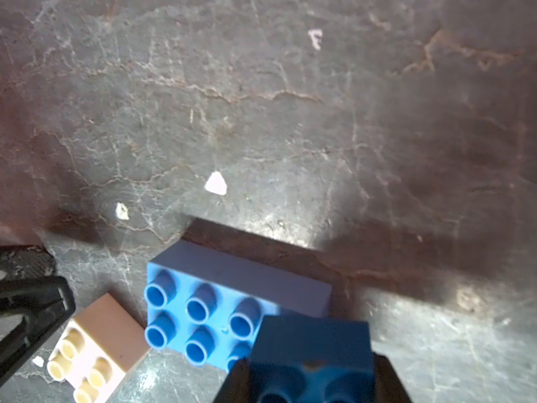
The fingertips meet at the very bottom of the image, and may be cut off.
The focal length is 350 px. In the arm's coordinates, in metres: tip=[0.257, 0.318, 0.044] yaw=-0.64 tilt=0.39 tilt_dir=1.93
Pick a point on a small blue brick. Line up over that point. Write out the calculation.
Small blue brick: pixel (311, 395)
Spot straight below the gripper: (304, 382)
Error right in the image ≈ 0.005 m
Error up in the image ≈ 0.004 m
Image right, in the arm's axes = (cos(yaw), sin(yaw)) = (cos(-0.64), sin(-0.64)) = (0.802, -0.597)
Image up, in the arm's axes = (-sin(yaw), cos(yaw)) = (0.597, 0.802)
Move = error right × image right + error up × image up = 0.005 × (0.802, -0.597) + 0.004 × (0.597, 0.802) = (0.006, 0.000) m
New position = tip + move = (0.257, 0.318) + (0.006, 0.000) = (0.263, 0.318) m
Distance to move = √(0.006² + 0.000²) = 0.006 m
Lined up before the move (within 0.02 m)? 0.006 < 0.02, so yes
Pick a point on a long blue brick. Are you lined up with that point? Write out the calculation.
Long blue brick: pixel (221, 298)
Spot straight below the gripper: (304, 382)
Error right in the image ≈ -0.034 m
Error up in the image ≈ 0.009 m
Image right, in the arm's axes = (cos(yaw), sin(yaw)) = (cos(-0.64), sin(-0.64)) = (0.802, -0.597)
Image up, in the arm's axes = (-sin(yaw), cos(yaw)) = (0.597, 0.802)
Move = error right × image right + error up × image up = -0.034 × (0.802, -0.597) + 0.009 × (0.597, 0.802) = (-0.022, 0.028) m
New position = tip + move = (0.257, 0.318) + (-0.022, 0.028) = (0.235, 0.346) m
Distance to move = √((-0.022)² + 0.028²) = 0.036 m
Lined up (within 0.02 m)? 0.036 ≥ 0.02, so no
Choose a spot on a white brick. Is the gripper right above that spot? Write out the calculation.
White brick: pixel (94, 352)
Spot straight below the gripper: (304, 382)
Error right in the image ≈ -0.095 m
Error up in the image ≈ -0.026 m (measured parallel to the ground, though from here the point appears above the landing spot)
Image right, in the arm's axes = (cos(yaw), sin(yaw)) = (cos(-0.64), sin(-0.64)) = (0.802, -0.597)
Image up, in the arm's axes = (-sin(yaw), cos(yaw)) = (0.597, 0.802)
Move = error right × image right + error up × image up = -0.095 × (0.802, -0.597) + (-0.026) × (0.597, 0.802) = (-0.092, 0.036) m
New position = tip + move = (0.257, 0.318) + (-0.092, 0.036) = (0.165, 0.354) m
Distance to move = √((-0.092)² + 0.036²) = 0.099 m
Lined up (within 0.02 m)? 0.099 ≥ 0.02, so no
